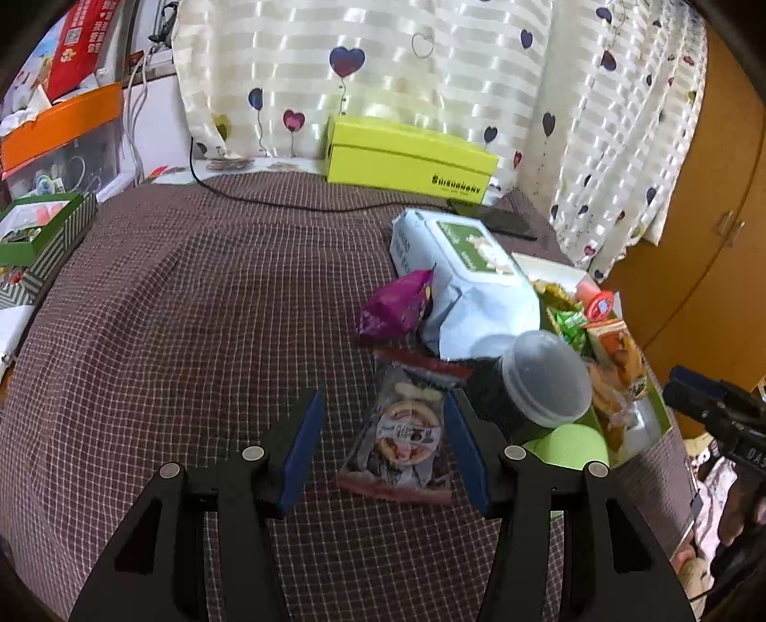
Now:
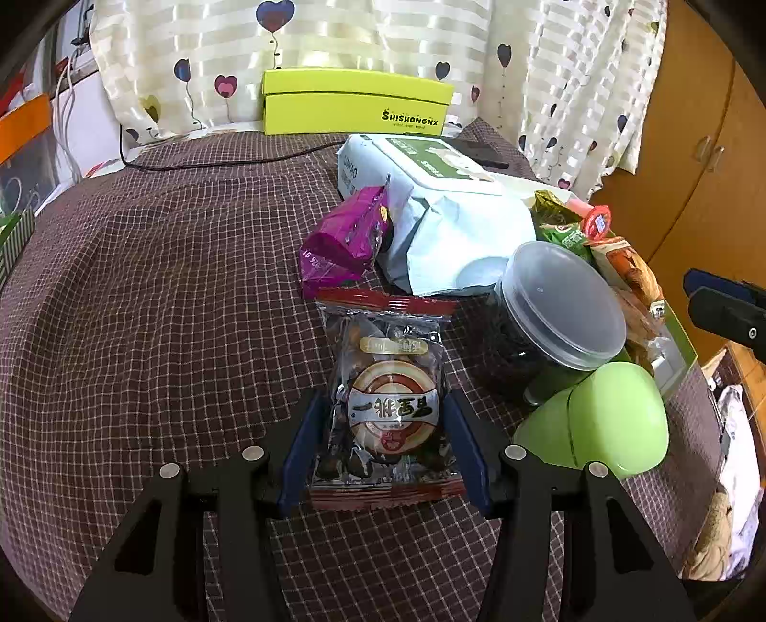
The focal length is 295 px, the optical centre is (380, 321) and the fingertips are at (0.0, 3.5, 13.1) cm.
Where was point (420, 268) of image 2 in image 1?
[448, 337]
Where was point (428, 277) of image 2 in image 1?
[453, 345]
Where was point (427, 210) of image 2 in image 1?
[460, 296]
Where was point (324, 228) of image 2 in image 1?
[383, 299]
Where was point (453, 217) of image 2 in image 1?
[478, 302]
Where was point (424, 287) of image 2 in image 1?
[449, 353]
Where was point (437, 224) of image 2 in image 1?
[466, 306]
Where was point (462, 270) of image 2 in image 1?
[478, 342]
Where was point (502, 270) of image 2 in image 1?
[506, 347]
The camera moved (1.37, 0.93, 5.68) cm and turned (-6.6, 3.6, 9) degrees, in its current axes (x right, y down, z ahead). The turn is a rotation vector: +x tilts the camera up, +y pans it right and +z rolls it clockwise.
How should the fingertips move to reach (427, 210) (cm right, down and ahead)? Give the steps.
In image 1: (460, 296)
Lens distortion: too large to triangulate
Estimated depth: about 14.1 cm
Right of the camera: about 2.4 cm
Down from the camera: about -5.6 cm
Offset = (right, down, depth) - fingertips = (2.4, -5.6, 14.1) - (0.0, 3.5, 13.1) = (2.4, -9.1, 1.0) cm
Would the fingertips close on that exact spot? no
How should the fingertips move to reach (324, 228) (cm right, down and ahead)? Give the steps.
In image 1: (383, 299)
Lens distortion: too large to triangulate
Estimated depth: about 13.6 cm
Right of the camera: about -2.7 cm
Down from the camera: about -4.5 cm
Offset = (right, down, depth) - fingertips = (-2.7, -4.5, 13.6) - (0.0, 3.5, 13.1) = (-2.7, -8.0, 0.5) cm
Would the fingertips close on that exact spot? no
